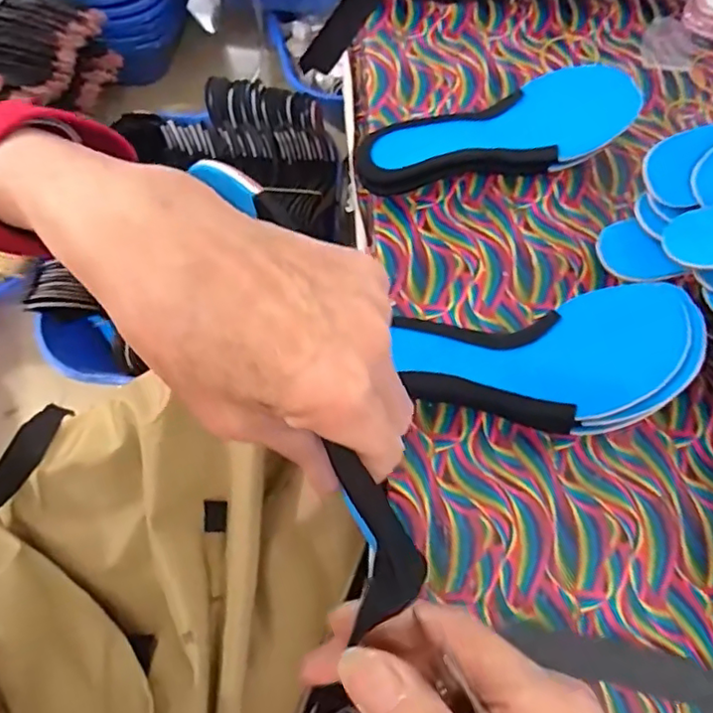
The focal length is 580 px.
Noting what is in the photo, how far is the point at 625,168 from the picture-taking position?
19.84 inches

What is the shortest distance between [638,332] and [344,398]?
0.264 m

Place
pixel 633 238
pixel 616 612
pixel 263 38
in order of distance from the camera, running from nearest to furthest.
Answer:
pixel 616 612 → pixel 633 238 → pixel 263 38

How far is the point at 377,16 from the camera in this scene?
58.2cm

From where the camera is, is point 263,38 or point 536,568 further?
point 263,38

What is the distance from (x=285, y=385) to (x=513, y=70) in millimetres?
500

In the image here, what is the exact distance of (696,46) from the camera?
0.568 meters

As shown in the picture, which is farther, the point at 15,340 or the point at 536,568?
the point at 15,340

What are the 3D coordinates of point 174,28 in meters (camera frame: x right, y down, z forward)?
(-0.427, -0.769, 1.368)

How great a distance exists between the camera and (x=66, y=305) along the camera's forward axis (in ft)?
3.226

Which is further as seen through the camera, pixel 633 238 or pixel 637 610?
pixel 633 238

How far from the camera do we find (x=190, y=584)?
0.432 meters

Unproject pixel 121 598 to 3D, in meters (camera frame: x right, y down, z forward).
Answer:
(-0.175, 0.180, 0.434)

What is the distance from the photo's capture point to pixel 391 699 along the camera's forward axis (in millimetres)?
174

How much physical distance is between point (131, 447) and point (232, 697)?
0.191 metres

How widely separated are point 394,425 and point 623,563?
9.62 inches

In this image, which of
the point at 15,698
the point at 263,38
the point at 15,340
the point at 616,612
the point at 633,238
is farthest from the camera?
the point at 263,38

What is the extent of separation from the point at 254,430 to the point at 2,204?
11.8 centimetres

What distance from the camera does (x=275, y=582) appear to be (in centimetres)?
41.8

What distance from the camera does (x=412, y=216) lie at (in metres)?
0.470

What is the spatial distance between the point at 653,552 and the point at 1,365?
1257 millimetres

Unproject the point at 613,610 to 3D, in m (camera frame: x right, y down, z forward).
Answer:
(0.156, 0.154, 0.353)

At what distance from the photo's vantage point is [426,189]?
0.480 metres
